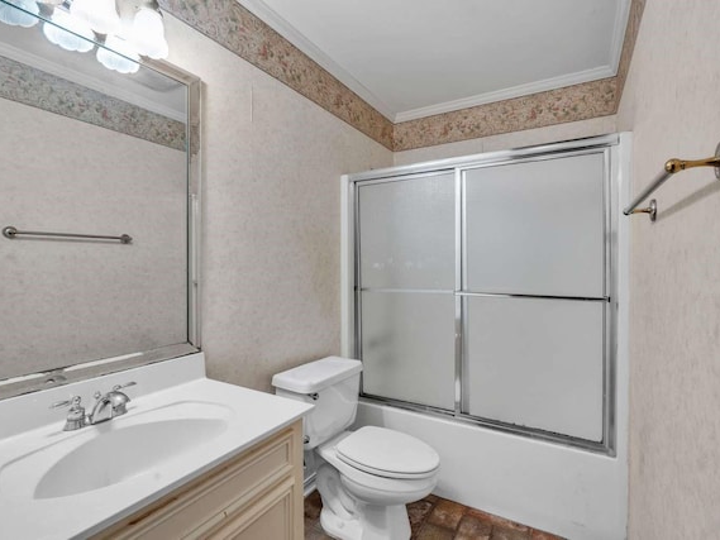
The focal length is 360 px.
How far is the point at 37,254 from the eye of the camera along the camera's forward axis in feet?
3.42

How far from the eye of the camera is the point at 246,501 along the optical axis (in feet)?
3.17

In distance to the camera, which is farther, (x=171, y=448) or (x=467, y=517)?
(x=467, y=517)

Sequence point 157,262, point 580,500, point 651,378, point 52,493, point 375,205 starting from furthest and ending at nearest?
point 375,205, point 580,500, point 157,262, point 651,378, point 52,493

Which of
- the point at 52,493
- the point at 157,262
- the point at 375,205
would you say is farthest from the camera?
the point at 375,205

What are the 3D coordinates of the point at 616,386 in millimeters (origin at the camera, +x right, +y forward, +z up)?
(1098, 1524, -497)

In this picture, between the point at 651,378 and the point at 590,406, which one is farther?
the point at 590,406

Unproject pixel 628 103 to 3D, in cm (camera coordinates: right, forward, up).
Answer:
(120, 160, 75)

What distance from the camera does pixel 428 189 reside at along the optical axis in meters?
2.06

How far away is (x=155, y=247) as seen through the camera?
4.32 ft

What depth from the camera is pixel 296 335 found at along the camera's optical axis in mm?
1932

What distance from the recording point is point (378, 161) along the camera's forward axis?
2706 mm

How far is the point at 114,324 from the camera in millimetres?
1214

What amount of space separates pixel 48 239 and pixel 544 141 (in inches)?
102

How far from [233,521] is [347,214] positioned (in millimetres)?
1697

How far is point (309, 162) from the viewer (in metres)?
2.03

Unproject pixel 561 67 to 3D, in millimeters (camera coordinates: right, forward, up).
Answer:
(1192, 2120, 1196)

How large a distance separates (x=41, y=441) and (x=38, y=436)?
0.12 ft

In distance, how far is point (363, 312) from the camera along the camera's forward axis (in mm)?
2301

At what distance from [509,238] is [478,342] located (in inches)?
22.0

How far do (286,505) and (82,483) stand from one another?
532 millimetres

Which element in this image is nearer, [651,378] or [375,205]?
[651,378]
